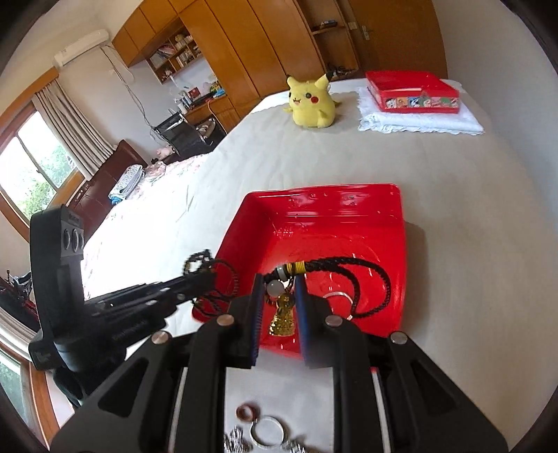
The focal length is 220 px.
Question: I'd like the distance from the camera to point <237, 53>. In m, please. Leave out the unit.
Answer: 1.516

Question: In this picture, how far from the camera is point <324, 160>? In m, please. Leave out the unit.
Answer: 0.451

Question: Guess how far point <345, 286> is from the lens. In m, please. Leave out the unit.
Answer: 0.268

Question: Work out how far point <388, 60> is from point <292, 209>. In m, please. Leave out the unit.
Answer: 2.319

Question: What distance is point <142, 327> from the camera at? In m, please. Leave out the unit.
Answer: 0.093

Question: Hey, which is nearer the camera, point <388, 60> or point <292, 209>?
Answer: point <292, 209>

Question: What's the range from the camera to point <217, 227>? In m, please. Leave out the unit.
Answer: 0.451

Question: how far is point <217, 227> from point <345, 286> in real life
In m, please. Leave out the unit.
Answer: 0.299

